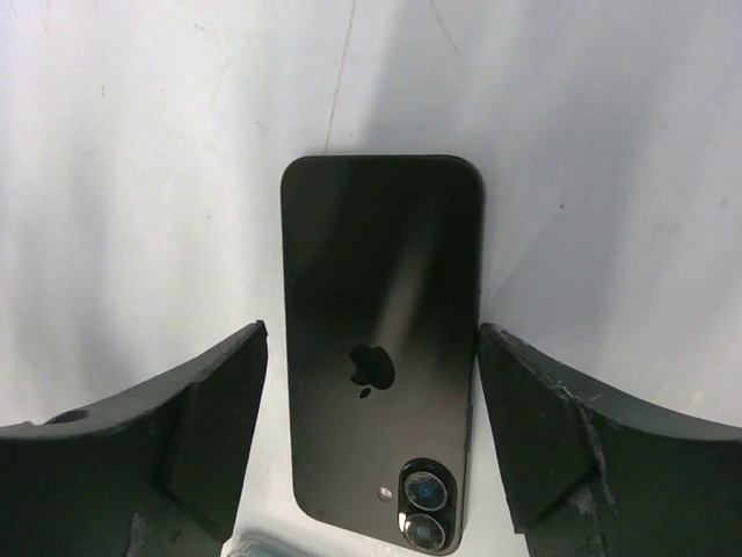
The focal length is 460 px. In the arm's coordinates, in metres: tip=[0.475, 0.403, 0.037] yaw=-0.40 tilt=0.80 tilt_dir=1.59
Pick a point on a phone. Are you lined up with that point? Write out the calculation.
Phone: pixel (383, 231)
Spot straight below the gripper: (384, 324)
Gap right in the image ≈ 0.000 m
Gap up in the image ≈ 0.033 m
Image right, in the arm's axes = (cos(yaw), sin(yaw)) = (cos(-0.40), sin(-0.40)) = (0.921, -0.389)
Image up, in the arm's axes = (-sin(yaw), cos(yaw)) = (0.389, 0.921)
Move = gap right · image right + gap up · image up = 0.000 · (0.921, -0.389) + 0.033 · (0.389, 0.921) = (0.013, 0.030) m
Goal = tip + move = (0.475, 0.403) + (0.013, 0.030) = (0.488, 0.433) m
Length of the move = √(0.013² + 0.030²) = 0.033 m
Lined up (within 0.02 m)? 0.033 ≥ 0.02, so no
